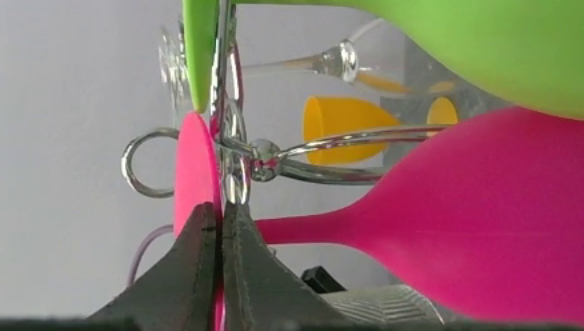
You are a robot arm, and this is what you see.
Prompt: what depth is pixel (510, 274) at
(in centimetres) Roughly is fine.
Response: around 16 centimetres

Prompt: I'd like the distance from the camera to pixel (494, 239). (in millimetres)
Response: around 155 millimetres

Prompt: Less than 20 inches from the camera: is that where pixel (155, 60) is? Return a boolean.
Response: false

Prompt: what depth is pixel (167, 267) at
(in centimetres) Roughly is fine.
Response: around 10 centimetres

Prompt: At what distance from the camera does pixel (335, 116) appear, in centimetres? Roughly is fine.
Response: around 66 centimetres

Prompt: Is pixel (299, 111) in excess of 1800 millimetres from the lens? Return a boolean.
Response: false

